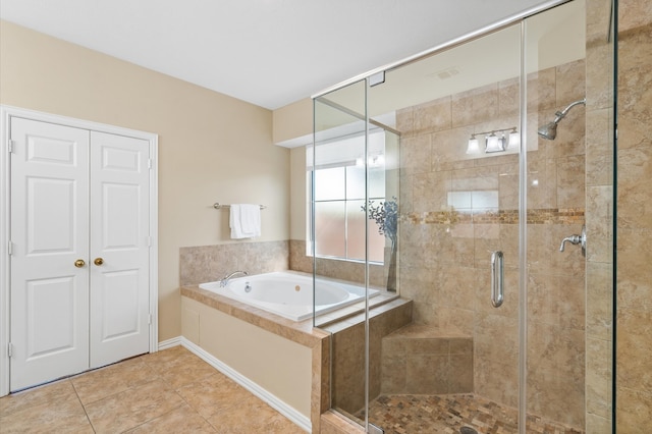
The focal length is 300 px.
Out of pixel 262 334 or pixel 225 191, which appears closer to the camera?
pixel 262 334

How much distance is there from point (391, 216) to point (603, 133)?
1.23 meters

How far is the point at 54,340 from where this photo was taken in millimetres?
2307

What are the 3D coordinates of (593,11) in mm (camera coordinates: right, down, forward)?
(1167, -896, 1310)

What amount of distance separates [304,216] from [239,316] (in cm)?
185

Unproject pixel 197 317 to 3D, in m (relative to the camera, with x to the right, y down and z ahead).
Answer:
(-1.21, 0.94, 2.82)

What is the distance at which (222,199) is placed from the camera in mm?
3385

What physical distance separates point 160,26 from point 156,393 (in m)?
2.65

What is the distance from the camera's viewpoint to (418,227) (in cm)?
231

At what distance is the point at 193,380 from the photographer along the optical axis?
7.70 feet

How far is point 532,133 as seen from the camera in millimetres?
1758

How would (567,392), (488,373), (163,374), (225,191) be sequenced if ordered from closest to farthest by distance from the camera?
1. (567,392)
2. (488,373)
3. (163,374)
4. (225,191)

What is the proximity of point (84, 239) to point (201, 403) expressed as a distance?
1612 mm

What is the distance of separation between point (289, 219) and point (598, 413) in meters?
3.39

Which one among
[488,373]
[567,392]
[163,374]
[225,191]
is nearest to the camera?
[567,392]

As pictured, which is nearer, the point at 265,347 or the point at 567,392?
the point at 567,392

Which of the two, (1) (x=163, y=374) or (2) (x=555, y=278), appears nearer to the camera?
(2) (x=555, y=278)

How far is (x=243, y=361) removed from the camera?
2289 millimetres

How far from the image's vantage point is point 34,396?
6.89 feet

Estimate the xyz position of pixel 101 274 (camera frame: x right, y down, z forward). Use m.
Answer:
(-1.90, 0.49, 2.54)

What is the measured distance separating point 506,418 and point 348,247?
1.34 metres

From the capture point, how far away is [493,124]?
1986mm

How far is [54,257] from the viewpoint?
2314 mm
